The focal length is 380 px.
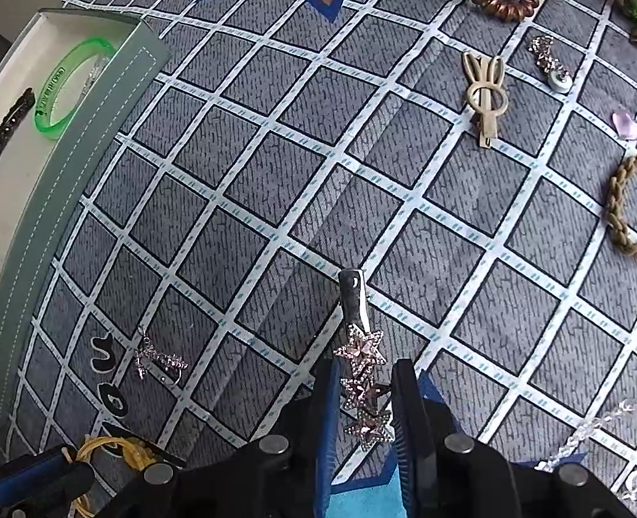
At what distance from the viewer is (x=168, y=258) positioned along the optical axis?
175 millimetres

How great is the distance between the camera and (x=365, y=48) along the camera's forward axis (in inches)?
6.78

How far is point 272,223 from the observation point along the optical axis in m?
0.164

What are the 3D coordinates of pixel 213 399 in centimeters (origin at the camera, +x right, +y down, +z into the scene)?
(-4.9, 6.3, 15.9)

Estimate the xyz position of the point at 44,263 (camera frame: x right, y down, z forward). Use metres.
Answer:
(-0.172, 0.001, 0.191)

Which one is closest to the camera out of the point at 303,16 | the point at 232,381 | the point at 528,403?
the point at 528,403

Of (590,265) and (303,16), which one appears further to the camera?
(303,16)

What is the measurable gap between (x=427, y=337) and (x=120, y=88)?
0.208 meters

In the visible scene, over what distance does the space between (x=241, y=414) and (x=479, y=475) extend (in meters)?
0.117

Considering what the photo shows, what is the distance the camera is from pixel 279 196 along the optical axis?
0.165 meters

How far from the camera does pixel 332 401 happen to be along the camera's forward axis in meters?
0.099

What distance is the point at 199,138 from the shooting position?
0.183 m

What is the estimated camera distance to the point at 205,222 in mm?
174

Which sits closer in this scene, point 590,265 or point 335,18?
point 590,265

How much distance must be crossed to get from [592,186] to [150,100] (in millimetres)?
241

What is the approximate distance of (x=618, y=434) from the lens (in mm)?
116

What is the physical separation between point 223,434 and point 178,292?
6.9cm

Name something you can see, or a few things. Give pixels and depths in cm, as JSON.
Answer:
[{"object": "beige bunny clip", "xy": [486, 94], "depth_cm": 15.2}, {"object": "silver star hair clip", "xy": [360, 368], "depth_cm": 12.8}]
